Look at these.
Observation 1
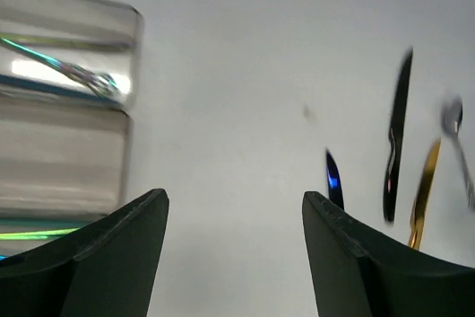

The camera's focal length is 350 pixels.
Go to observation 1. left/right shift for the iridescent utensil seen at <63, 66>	left: 14.9 cm
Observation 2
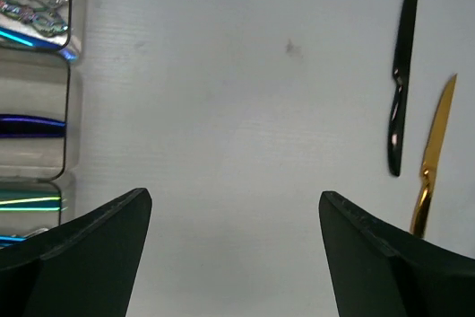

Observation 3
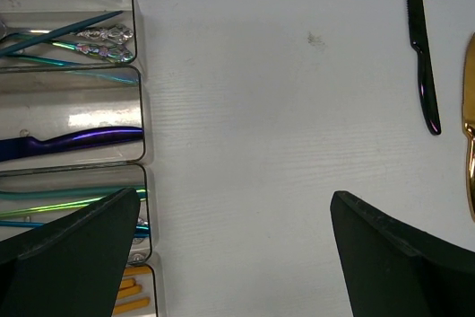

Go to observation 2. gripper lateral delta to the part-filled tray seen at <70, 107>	left: 13.0 cm
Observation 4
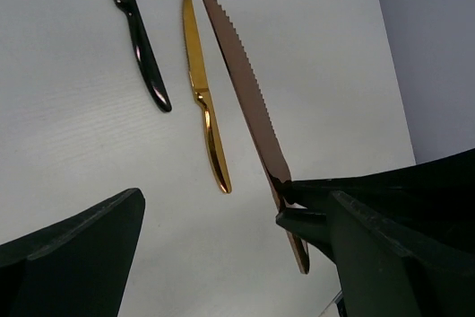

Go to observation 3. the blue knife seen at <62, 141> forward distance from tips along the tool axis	12.9 cm
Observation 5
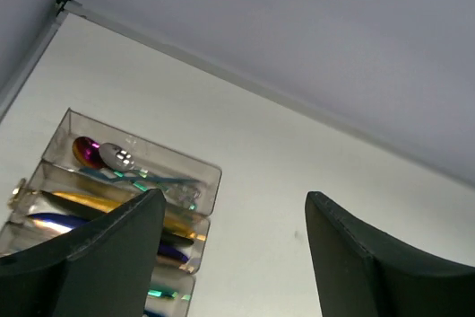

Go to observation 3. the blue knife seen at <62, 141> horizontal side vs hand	left
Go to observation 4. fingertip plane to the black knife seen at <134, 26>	20.4 cm
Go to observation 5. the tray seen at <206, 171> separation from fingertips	43.3 cm
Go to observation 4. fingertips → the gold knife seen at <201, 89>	22.8 cm
